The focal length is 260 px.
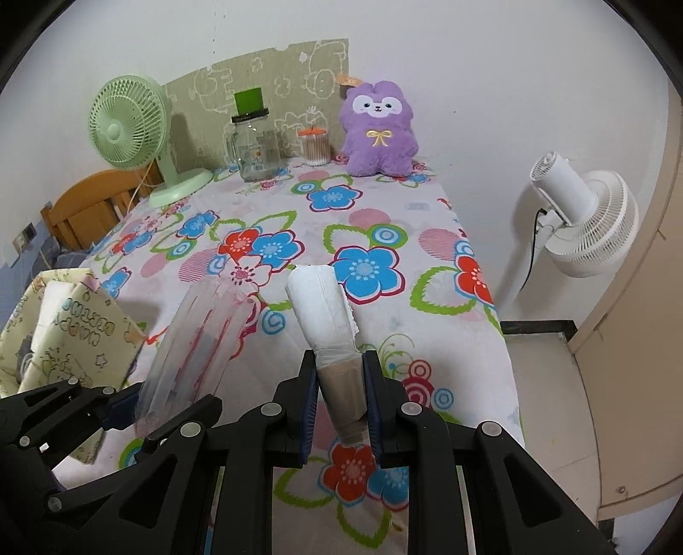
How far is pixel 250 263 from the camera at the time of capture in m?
0.284

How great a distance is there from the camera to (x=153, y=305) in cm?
24.9

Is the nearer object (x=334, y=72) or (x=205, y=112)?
(x=334, y=72)

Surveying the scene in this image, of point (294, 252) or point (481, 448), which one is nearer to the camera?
point (481, 448)

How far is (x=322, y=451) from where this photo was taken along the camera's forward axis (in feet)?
0.482

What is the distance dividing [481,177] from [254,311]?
1.983 feet

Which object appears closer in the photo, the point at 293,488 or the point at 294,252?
the point at 293,488

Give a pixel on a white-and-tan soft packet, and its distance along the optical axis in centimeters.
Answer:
[324, 315], 12.6 centimeters

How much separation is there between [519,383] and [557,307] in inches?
14.37

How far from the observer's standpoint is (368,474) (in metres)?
0.134

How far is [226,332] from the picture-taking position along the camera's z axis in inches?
5.69

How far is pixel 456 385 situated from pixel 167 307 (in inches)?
11.40

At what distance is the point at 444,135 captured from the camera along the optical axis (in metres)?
0.481

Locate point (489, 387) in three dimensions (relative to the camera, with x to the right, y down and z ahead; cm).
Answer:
(11.3, 7.1, 16.5)

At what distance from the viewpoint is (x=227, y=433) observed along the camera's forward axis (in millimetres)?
70

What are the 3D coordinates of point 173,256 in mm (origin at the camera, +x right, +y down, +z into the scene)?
(-232, -50, 312)

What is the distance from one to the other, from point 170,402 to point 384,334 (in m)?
0.161

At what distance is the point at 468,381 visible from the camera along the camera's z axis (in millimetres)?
171
